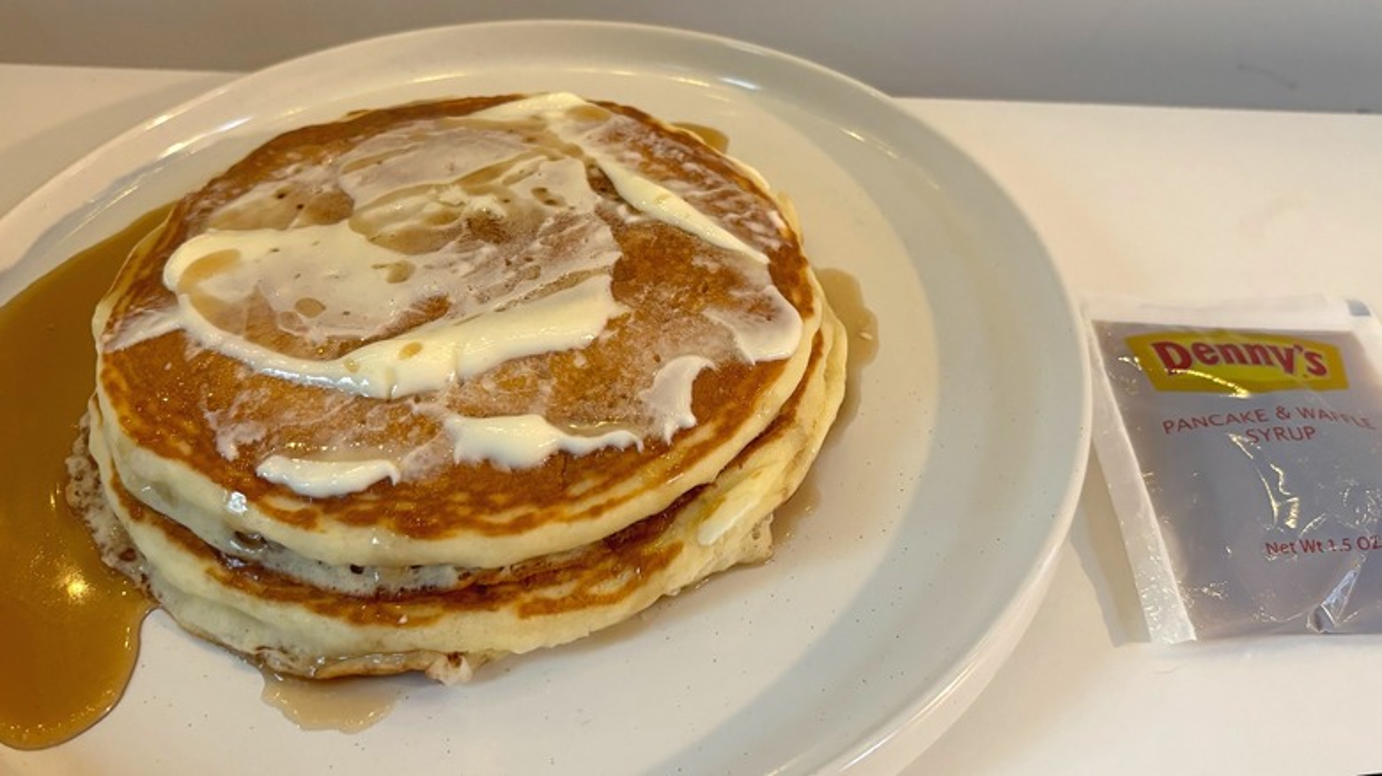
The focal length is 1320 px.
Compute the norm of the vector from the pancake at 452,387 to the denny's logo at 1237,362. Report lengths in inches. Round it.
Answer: ~7 inches.
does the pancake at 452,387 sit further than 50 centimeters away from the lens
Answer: No.
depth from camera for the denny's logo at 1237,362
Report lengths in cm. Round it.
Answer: ~29 centimeters.
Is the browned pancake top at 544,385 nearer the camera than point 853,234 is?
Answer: Yes.
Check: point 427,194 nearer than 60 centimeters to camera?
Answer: Yes.
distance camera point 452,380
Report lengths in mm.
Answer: ~244 millimeters.
